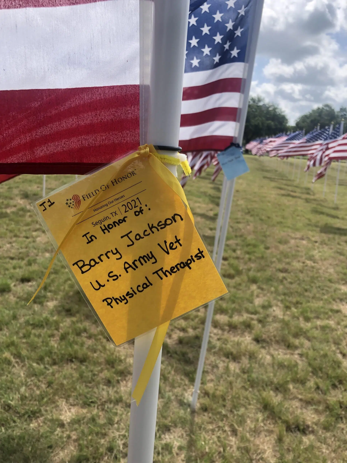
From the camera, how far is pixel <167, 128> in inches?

13.9

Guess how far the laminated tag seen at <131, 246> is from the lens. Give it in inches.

14.2

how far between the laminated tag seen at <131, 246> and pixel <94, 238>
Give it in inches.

1.3

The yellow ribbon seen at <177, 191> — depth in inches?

14.1

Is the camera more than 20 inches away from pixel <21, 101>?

no

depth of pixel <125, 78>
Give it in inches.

14.8

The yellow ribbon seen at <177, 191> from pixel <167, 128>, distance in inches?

2.1

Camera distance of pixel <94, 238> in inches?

14.1

